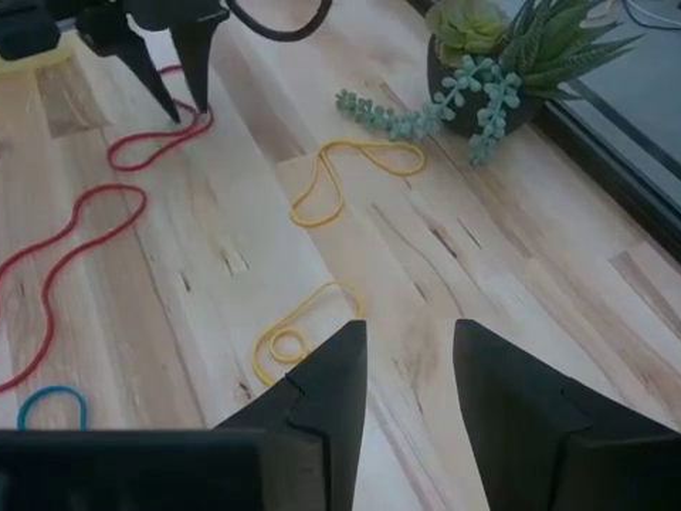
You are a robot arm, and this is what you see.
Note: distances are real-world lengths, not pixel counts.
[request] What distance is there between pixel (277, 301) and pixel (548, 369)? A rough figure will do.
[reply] 213 millimetres
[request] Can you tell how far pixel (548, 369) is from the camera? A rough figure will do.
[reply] 78 millimetres
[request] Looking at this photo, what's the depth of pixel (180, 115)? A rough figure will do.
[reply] 366 millimetres
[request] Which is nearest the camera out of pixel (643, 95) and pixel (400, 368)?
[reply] pixel (400, 368)
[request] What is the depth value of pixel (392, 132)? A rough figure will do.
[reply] 361 millimetres
